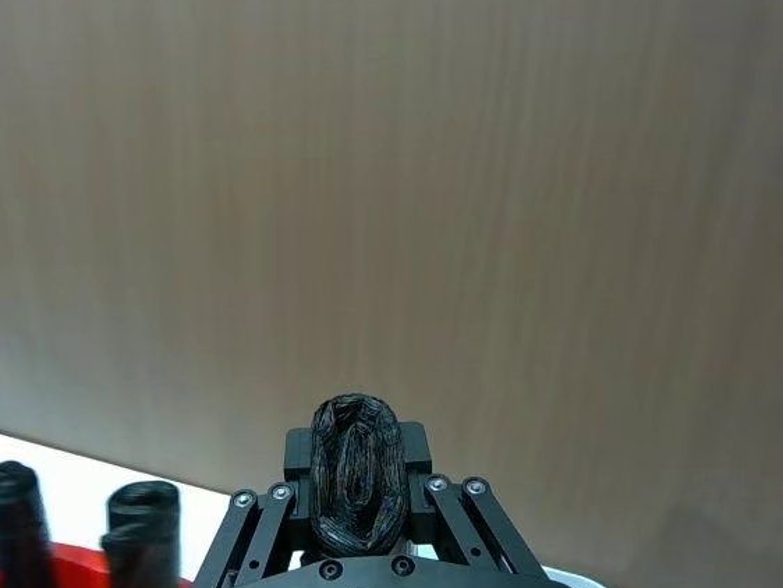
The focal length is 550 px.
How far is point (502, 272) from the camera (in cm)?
40.2
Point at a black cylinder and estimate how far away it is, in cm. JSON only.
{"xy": [140, 542], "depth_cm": 32.9}
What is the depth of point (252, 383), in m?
0.51
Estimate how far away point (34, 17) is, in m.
0.45
